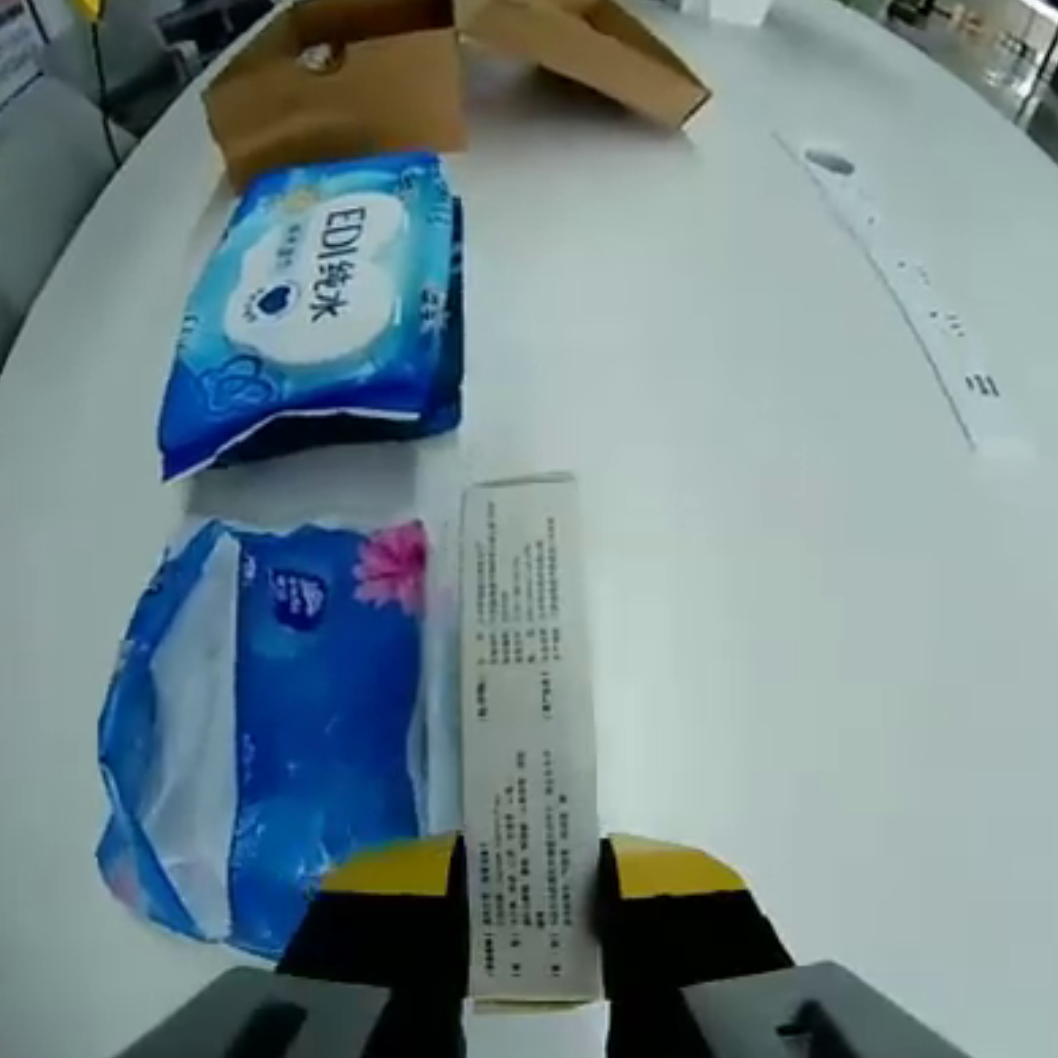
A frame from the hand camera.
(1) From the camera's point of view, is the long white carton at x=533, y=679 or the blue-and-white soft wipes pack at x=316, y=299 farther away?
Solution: The blue-and-white soft wipes pack, it's more distant.
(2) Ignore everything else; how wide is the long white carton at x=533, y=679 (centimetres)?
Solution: About 2.6 centimetres across.
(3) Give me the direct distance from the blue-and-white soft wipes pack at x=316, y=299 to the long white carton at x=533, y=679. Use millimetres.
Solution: approx 170 millimetres
